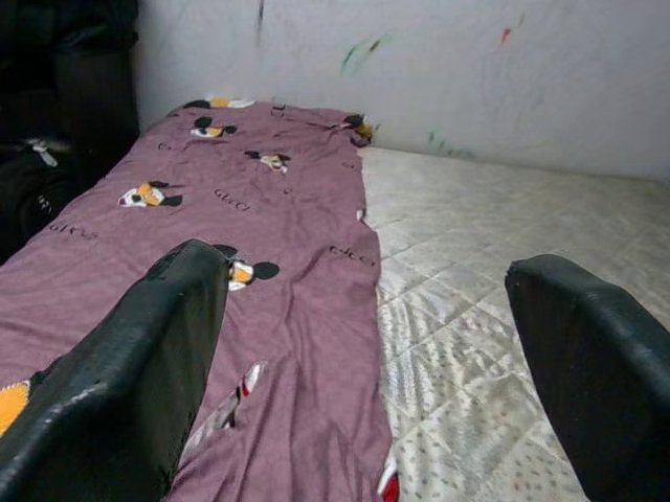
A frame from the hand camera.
depth order the surface at (343, 394) vs the blanket at (284, 272) - farther: The blanket at (284, 272)
proximity winner the surface at (314, 122) vs the surface at (428, 473): The surface at (428, 473)
the surface at (213, 119) range from camera: 50 in
closest between the surface at (266, 19) and the surface at (83, 50): The surface at (83, 50)
